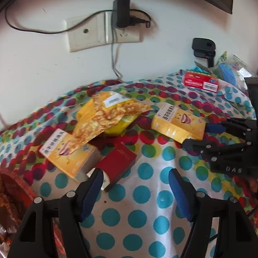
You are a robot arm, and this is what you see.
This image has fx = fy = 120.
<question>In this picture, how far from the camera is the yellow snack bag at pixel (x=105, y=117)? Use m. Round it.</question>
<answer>0.14 meters.</answer>
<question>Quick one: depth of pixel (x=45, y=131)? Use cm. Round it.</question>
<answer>21 centimeters.</answer>
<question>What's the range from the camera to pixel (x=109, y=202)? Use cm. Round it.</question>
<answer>14 centimeters.</answer>
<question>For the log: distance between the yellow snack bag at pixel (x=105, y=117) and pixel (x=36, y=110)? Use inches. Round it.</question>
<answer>10 inches.</answer>
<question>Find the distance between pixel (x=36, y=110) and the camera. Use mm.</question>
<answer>256 millimeters.</answer>
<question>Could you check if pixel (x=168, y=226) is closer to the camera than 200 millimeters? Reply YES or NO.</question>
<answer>YES.</answer>
